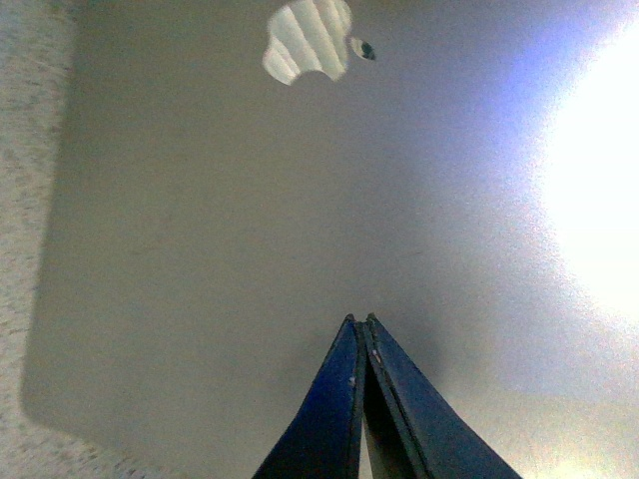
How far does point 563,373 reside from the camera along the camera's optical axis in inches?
3.61

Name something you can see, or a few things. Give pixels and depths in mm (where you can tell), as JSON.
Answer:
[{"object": "logo", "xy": [308, 41]}, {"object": "lid", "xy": [251, 230], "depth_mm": 130}]

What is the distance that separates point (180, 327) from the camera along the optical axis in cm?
14.1

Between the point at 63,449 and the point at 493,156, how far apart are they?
0.199 m

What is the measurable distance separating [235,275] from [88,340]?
0.077 meters

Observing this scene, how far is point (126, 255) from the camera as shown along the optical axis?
0.505 ft

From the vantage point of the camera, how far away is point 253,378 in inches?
5.01

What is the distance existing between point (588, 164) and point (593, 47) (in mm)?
27

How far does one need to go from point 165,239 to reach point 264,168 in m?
0.048

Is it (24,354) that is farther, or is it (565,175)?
(24,354)

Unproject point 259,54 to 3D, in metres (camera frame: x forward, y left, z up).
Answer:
(0.135, 0.021, 0.065)

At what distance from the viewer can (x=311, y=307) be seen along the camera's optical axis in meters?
0.119

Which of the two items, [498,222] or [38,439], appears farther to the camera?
[38,439]

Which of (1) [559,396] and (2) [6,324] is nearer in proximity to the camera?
(1) [559,396]

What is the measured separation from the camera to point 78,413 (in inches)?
6.37

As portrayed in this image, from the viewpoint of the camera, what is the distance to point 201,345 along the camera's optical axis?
13.6 cm

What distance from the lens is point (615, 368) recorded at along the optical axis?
88 mm

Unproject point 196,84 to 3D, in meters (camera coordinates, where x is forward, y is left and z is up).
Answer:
(0.145, 0.045, 0.059)
